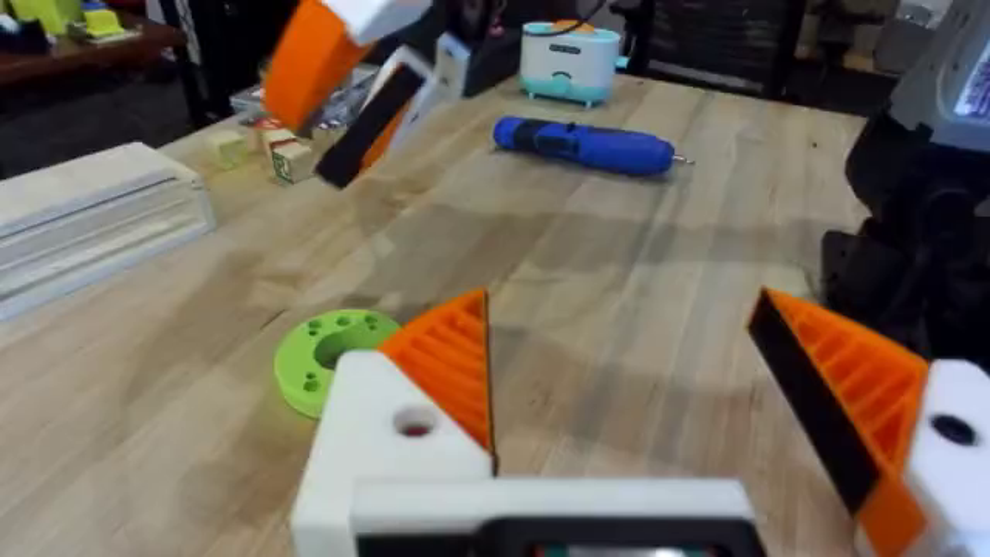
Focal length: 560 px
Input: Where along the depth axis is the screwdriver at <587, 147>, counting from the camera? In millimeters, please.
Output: The estimated depth of the screwdriver at <587, 147> from the camera is 625 mm.
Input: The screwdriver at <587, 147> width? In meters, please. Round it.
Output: The width of the screwdriver at <587, 147> is 0.04 m.
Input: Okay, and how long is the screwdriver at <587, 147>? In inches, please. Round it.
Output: Physically, the screwdriver at <587, 147> is about 8 in in length.
